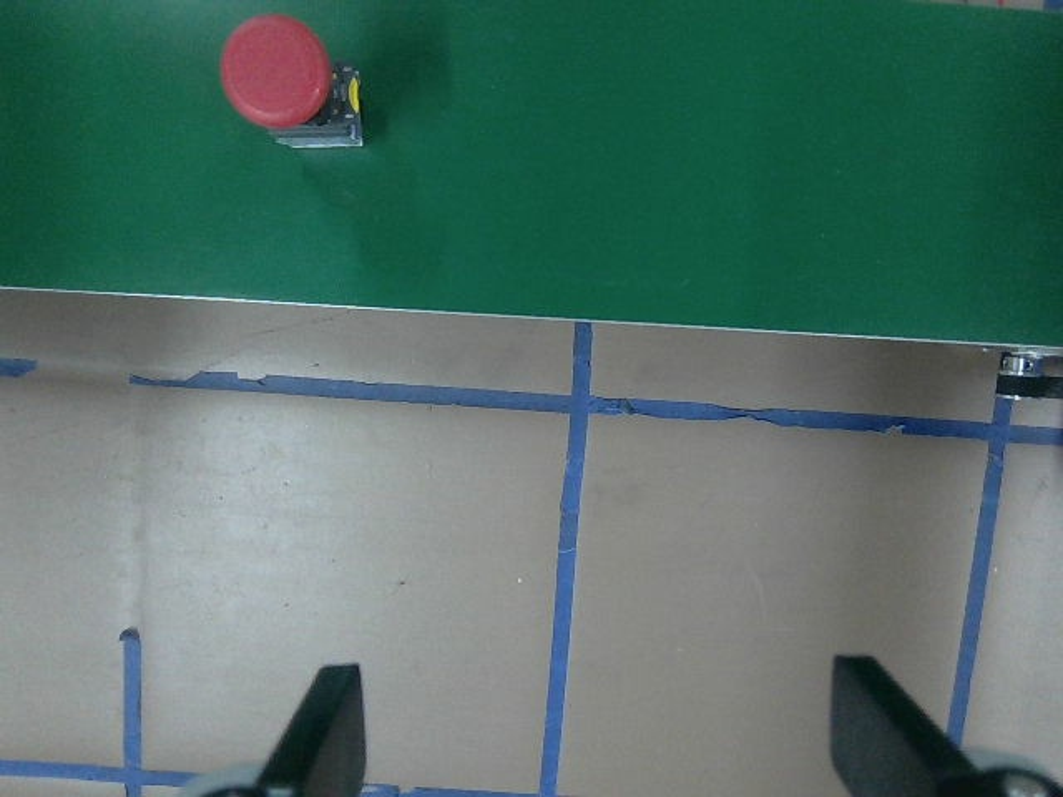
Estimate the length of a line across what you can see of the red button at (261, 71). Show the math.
Real size ≈ 4.1 cm
Endpoints: (221, 71), (331, 71)
Size in pixels = 331 - 221 = 110 px
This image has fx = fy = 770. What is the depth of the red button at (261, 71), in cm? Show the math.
Depth = focal length × real size / size in pixels = 770 × 4.1 / 110 = 28.7 cm
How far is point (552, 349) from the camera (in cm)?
42.6
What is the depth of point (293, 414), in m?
0.430
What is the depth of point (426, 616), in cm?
44.5
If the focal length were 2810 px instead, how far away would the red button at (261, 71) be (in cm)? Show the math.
Depth = focal length × real size / size in pixels = 2810 × 4.1 / 110 = 104.7 cm
